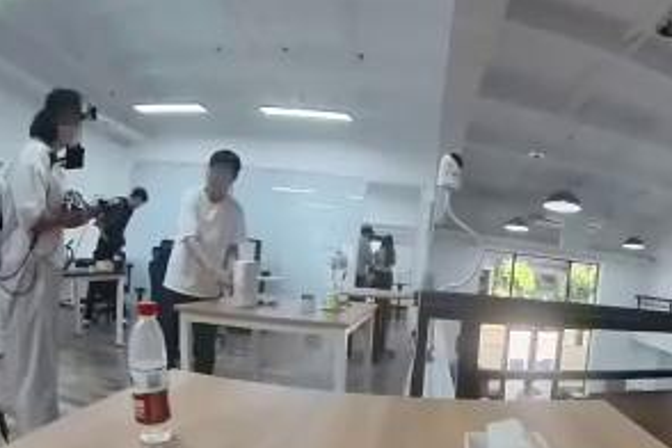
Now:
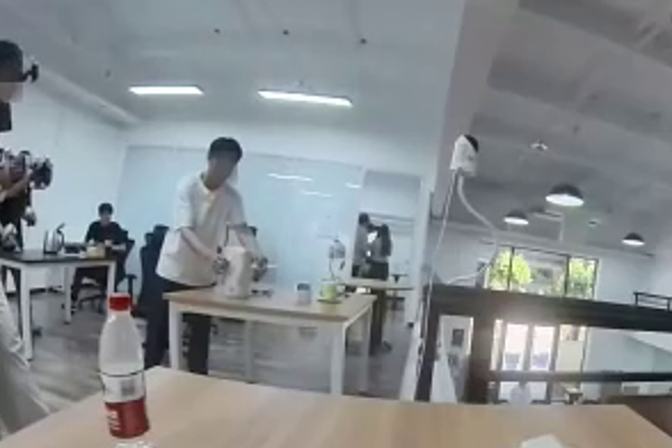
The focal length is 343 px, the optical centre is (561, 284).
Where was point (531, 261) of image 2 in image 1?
[535, 268]
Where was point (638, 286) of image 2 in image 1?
[640, 290]
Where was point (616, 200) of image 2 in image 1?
[614, 204]
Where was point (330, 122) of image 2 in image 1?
[329, 135]
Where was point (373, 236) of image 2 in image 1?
[377, 246]
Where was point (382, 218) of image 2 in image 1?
[386, 228]
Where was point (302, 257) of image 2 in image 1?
[306, 268]
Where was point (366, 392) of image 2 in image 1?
[368, 392]
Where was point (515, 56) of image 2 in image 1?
[508, 67]
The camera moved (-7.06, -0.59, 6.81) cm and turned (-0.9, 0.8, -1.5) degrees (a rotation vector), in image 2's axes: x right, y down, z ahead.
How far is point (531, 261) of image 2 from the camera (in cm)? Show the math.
In image 1: (535, 268)
Lens distortion: small
With the camera's turn undone = (535, 268) rotated by (0.9, -0.8, 1.5) degrees = (531, 262)
Parallax in y = 262 − 261 = 1 px, too small to triangulate
Estimated depth ≈ 601.4 cm
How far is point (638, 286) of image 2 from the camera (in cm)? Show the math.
In image 1: (640, 290)
Lens distortion: small
With the camera's turn undone = (640, 290) rotated by (0.9, -0.8, 1.5) degrees = (635, 287)
Parallax in x = 635 − 638 = -3 px, too small to triangulate
Estimated depth ≈ 663.6 cm
